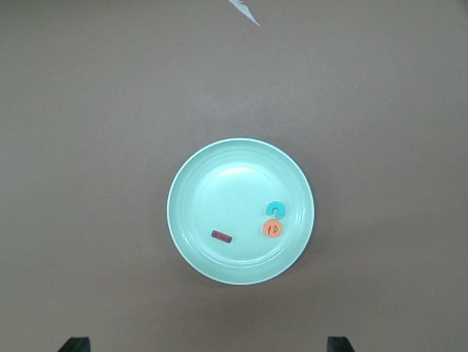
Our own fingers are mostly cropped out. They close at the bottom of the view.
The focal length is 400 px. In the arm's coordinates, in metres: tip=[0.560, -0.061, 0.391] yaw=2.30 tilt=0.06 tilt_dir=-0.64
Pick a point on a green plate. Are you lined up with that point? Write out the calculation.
Green plate: pixel (224, 189)
Where the gripper would land: (243, 211)
Error right in the image ≈ -0.026 m
Error up in the image ≈ 0.030 m
Image right, in the arm's axes = (cos(yaw), sin(yaw)) = (cos(2.30), sin(2.30)) = (-0.666, 0.746)
Image up, in the arm's axes = (-sin(yaw), cos(yaw)) = (-0.746, -0.666)
Move = error right * image right + error up * image up = -0.026 * (-0.666, 0.746) + 0.030 * (-0.746, -0.666) = (-0.005, -0.039) m
Target = tip + move = (0.560, -0.061) + (-0.005, -0.039) = (0.555, -0.100) m
Distance to move = sqrt((-0.005)^2 + (-0.039)^2) = 0.039 m
Lined up (within 0.02 m)? 0.039 >= 0.02, so no
